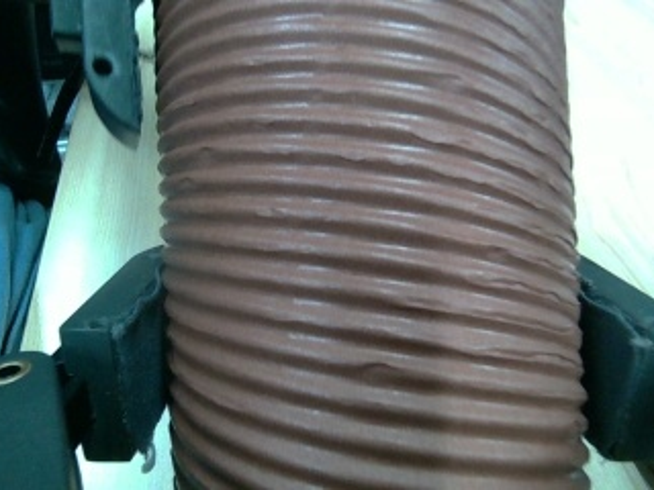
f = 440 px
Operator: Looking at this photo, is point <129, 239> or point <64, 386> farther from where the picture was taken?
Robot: point <129, 239>
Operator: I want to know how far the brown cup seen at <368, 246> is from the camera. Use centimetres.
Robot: 5.7
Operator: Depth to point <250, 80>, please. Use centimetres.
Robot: 6.2
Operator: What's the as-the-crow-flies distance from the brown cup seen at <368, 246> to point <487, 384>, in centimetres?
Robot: 2.3
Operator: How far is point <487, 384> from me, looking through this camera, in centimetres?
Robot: 5.7
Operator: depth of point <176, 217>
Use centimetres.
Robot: 7.2
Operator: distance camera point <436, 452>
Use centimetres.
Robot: 5.4
